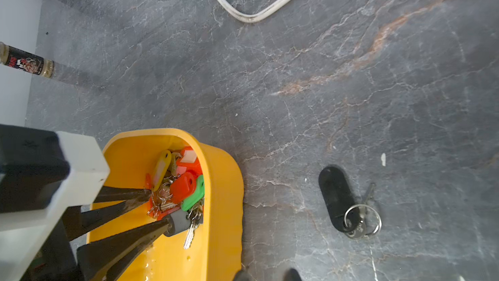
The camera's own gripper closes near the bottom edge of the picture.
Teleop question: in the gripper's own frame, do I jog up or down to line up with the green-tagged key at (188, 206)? Down.
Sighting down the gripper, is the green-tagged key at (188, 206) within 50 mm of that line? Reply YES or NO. NO.
